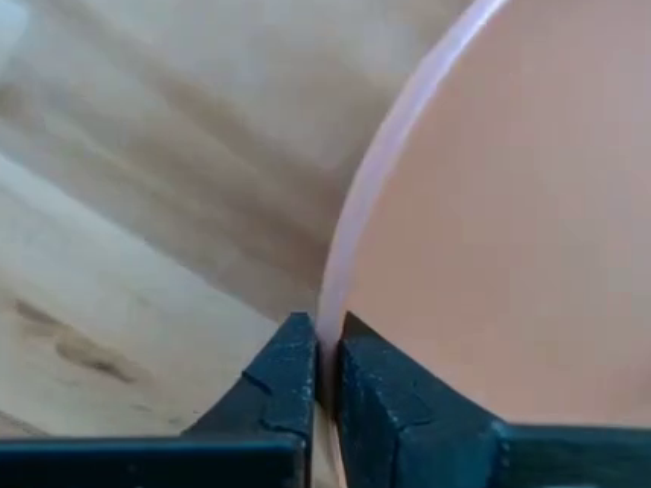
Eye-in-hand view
### What's the camera depth reading for the surface at x=242, y=190 in inches?
6.4 inches.

### What's the camera depth reading for the surface at x=394, y=408 in inches?
2.6 inches.

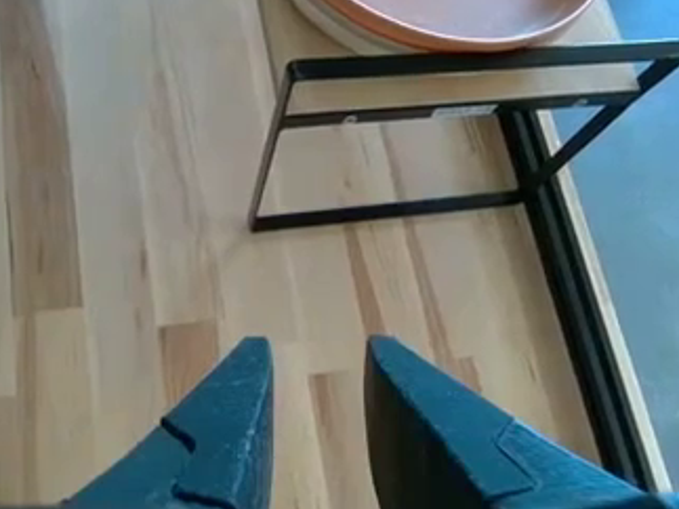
### What's the camera depth reading for the surface at x=385, y=22 in inches?
12.2 inches.

### What's the camera depth reading for the surface at x=661, y=53 in inches?
14.1 inches.

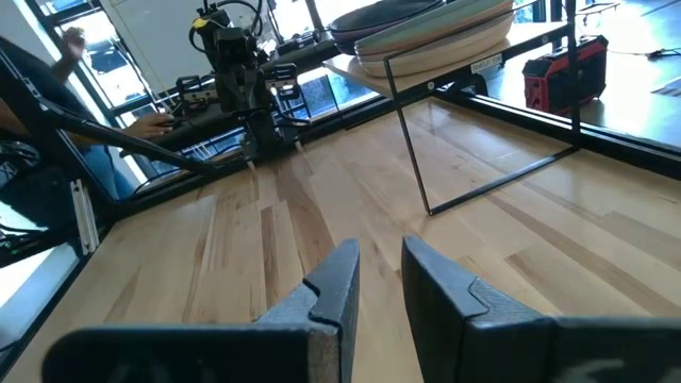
### What's the camera depth reading for the surface at x=646, y=243 in inches?
10.9 inches.

### What's the camera depth reading for the surface at x=299, y=166 in inches?
25.9 inches.

